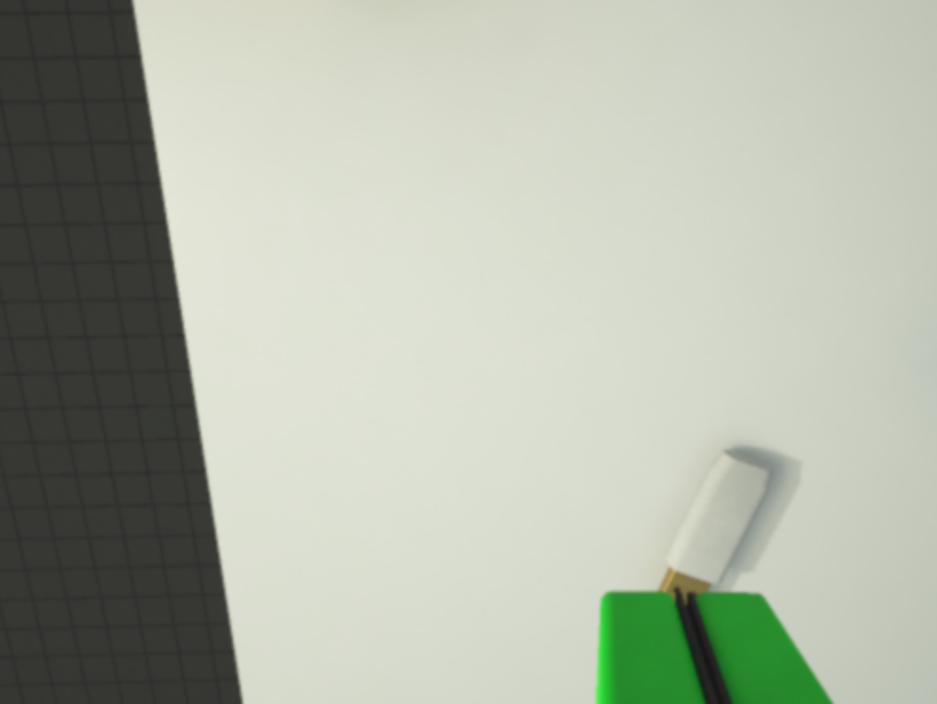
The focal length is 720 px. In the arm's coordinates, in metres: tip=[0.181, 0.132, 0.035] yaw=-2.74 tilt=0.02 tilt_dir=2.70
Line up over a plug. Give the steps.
Plug: pixel (716, 524)
Where the gripper would land: (594, 367)
Offset right in the image: about 0.035 m
Offset up in the image: about -0.043 m
Image right, in the arm's axes = (cos(yaw), sin(yaw)) = (cos(-2.74), sin(-2.74)) = (-0.920, -0.391)
Image up, in the arm's axes = (-sin(yaw), cos(yaw)) = (0.391, -0.920)
Move = offset right * image right + offset up * image up = 0.035 * (-0.920, -0.391) + (-0.043) * (0.391, -0.920) = (-0.049, 0.026) m
Goal = tip + move = (0.181, 0.132) + (-0.049, 0.026) = (0.132, 0.158) m
Length of the move = sqrt((-0.049)^2 + 0.026^2) = 0.055 m
Already lined up (within 0.02 m)? 0.055 >= 0.02, so no
